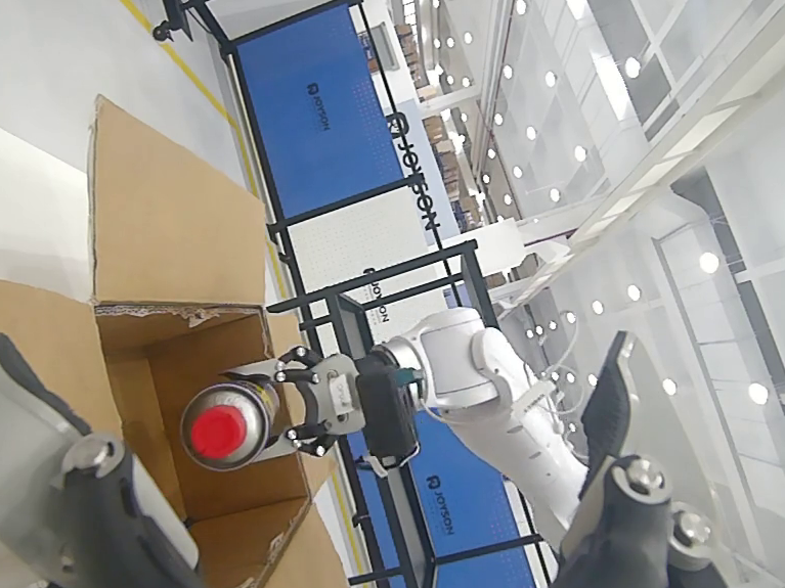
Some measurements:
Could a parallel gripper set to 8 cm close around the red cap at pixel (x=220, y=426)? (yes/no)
Yes.
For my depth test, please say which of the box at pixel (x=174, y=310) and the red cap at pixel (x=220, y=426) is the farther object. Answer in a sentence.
The box is deeper.
